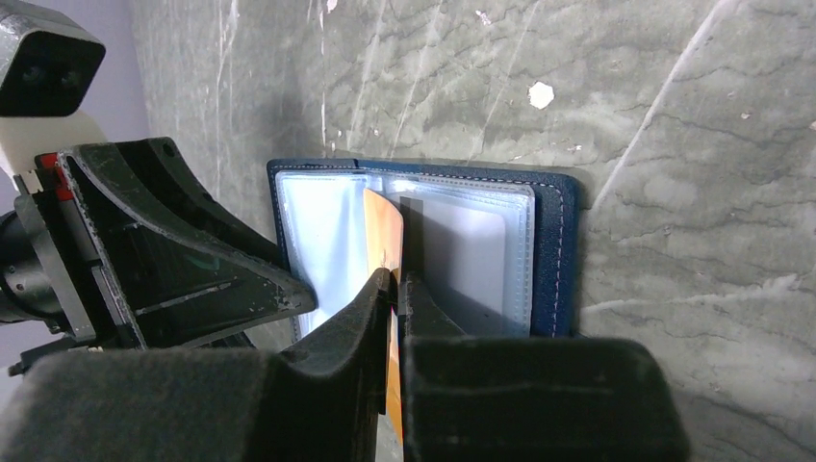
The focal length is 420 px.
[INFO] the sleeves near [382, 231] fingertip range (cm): 2.2
